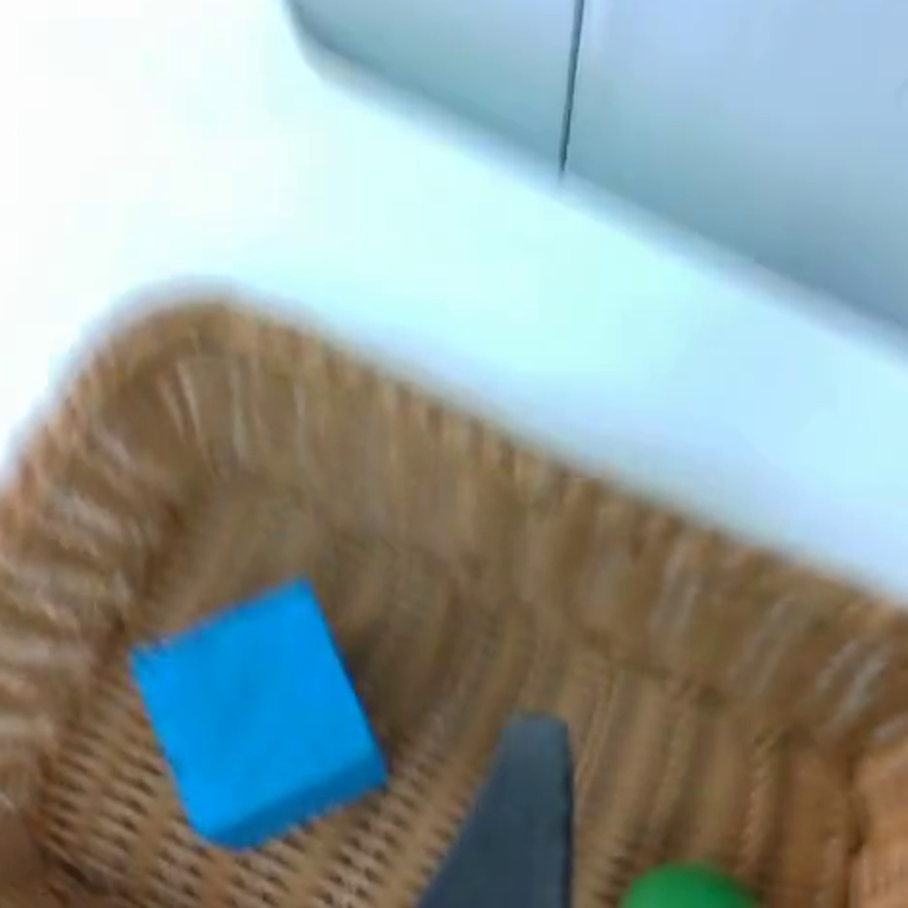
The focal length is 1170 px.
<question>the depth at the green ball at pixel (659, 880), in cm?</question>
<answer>30.6 centimeters</answer>
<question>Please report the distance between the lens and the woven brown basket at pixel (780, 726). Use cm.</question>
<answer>35.4 centimeters</answer>
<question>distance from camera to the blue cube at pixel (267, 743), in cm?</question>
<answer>29.4 centimeters</answer>
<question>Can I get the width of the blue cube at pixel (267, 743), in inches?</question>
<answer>1.9 inches</answer>
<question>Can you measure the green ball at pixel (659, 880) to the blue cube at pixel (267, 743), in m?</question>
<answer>0.107 meters</answer>
